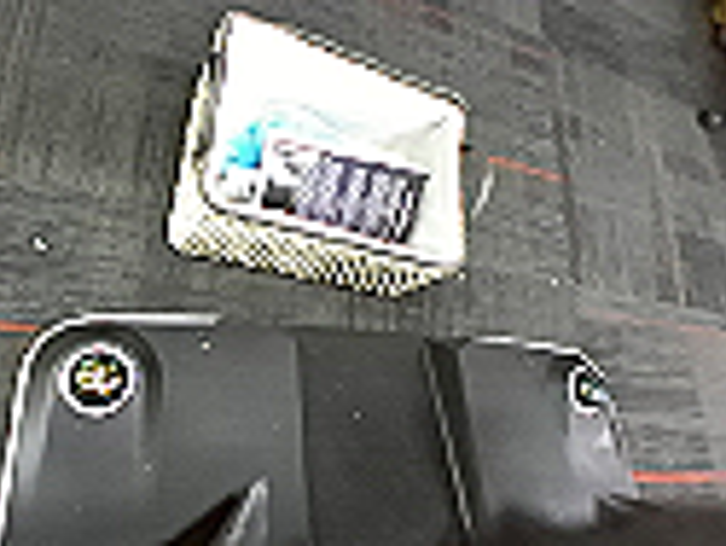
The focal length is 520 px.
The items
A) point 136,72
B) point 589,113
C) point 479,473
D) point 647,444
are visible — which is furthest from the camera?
point 589,113

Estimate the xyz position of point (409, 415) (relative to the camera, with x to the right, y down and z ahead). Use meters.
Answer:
(0.050, 0.156, 0.568)

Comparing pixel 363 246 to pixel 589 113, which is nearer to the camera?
pixel 363 246

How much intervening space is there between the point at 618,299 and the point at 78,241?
1.07 metres

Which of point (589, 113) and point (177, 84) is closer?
point (177, 84)

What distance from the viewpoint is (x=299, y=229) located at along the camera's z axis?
65.1 centimetres

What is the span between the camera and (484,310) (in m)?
0.99

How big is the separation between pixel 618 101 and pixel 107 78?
4.033 feet

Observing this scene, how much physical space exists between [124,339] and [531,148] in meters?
1.01

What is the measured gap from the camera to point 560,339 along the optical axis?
105.9cm

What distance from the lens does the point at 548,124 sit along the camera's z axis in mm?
1235

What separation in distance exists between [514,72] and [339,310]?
75.2 centimetres

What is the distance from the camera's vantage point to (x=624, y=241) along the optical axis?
4.090ft

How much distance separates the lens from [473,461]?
21.48 inches

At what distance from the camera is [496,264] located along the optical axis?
1036mm

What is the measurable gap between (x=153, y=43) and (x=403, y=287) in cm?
55.0

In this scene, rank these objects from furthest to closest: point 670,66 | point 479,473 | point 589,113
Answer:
point 670,66
point 589,113
point 479,473

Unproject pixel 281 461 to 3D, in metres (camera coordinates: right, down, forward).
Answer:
(-0.071, 0.165, 0.447)

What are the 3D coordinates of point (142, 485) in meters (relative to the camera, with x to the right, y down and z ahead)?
(-0.170, 0.164, 0.386)

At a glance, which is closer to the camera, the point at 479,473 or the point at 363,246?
the point at 479,473

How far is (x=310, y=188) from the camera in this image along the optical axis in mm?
734

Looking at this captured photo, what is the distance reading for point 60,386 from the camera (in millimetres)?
384

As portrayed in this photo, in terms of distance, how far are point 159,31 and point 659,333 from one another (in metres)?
1.19
